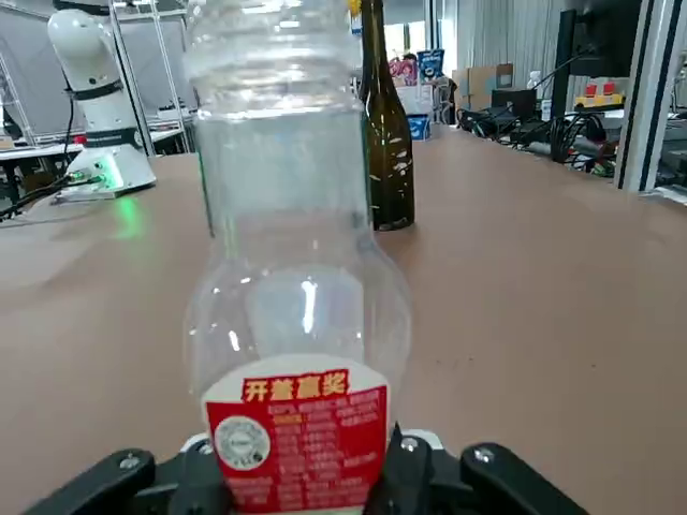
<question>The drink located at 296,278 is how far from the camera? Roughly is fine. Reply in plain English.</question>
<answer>4 inches or so.</answer>
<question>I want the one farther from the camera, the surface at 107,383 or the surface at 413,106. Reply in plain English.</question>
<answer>I'd go with the surface at 413,106.</answer>
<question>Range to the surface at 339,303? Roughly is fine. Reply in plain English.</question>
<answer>Its depth is about 4 inches.</answer>
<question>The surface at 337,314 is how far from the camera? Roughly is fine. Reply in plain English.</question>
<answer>Roughly 4 inches.</answer>
